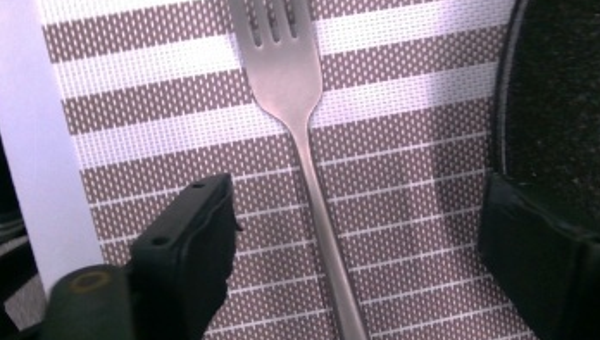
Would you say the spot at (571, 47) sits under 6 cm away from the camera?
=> no
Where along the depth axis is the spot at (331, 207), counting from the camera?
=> 13 cm
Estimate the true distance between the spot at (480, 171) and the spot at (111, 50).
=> 13 cm
